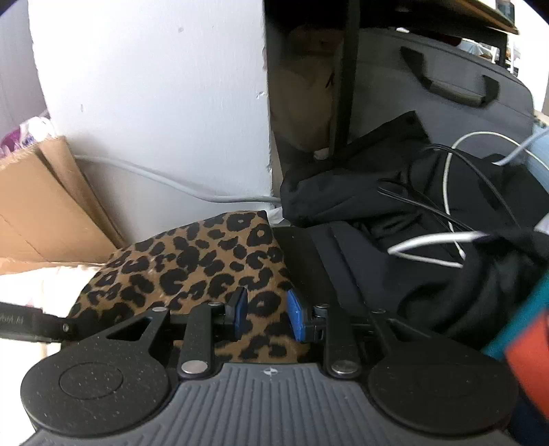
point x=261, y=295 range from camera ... 182 mm.
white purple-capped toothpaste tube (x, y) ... White purple-capped toothpaste tube not visible.
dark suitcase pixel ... x=446, y=89
